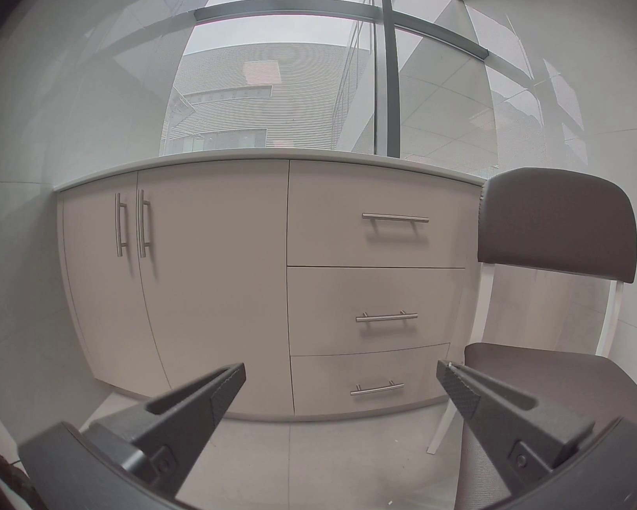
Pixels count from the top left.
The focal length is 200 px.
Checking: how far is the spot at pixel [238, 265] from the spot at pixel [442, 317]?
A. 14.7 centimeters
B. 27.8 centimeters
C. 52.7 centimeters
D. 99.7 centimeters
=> C.
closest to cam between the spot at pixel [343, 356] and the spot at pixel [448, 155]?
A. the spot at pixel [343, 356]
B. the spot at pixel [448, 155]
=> A.
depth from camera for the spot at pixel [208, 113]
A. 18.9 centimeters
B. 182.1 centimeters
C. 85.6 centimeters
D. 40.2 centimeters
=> C.
